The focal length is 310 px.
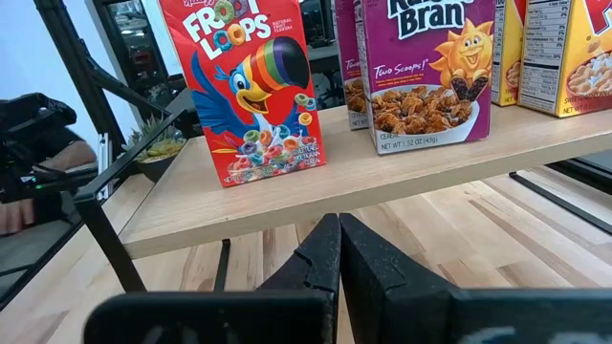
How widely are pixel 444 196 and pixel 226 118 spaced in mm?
331

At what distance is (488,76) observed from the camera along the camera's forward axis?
0.620ft

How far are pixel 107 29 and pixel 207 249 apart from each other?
3.869 m

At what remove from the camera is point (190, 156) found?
0.929 feet

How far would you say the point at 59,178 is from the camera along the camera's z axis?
739 millimetres

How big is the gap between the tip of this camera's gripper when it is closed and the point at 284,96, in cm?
11.0

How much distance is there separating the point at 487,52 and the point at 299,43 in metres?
0.111

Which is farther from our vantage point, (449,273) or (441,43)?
(449,273)

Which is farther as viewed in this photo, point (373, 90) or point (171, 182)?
point (171, 182)

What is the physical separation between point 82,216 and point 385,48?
18.8cm

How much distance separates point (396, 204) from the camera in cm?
42.2

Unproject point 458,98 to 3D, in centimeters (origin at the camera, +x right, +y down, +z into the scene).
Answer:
(9.3, -4.6, 19.4)

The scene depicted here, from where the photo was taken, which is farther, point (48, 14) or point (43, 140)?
point (43, 140)

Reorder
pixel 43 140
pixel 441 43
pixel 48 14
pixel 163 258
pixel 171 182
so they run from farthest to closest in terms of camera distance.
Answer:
pixel 43 140 → pixel 48 14 → pixel 163 258 → pixel 171 182 → pixel 441 43

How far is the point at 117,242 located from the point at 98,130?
632mm

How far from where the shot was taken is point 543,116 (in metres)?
0.221

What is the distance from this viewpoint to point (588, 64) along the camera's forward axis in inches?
7.86

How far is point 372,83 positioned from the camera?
0.192 meters

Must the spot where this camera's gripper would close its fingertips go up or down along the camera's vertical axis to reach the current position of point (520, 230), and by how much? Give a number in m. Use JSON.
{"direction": "down", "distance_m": 0.044}

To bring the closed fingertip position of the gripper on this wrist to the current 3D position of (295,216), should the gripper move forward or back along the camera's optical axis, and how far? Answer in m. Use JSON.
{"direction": "forward", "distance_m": 0.069}

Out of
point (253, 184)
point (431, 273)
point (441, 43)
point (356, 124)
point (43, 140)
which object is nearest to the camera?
point (431, 273)

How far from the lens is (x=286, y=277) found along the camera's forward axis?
0.203ft

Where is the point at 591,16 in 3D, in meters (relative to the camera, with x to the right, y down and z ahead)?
(0.172, -0.096, 0.189)

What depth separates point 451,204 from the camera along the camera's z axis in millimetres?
397

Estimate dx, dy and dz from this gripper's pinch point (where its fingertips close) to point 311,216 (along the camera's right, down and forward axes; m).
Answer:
(-0.010, 0.007, 0.071)

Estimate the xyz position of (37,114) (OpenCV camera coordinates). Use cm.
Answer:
(-67.5, -14.5, 75.8)

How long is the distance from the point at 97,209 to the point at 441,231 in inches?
13.00
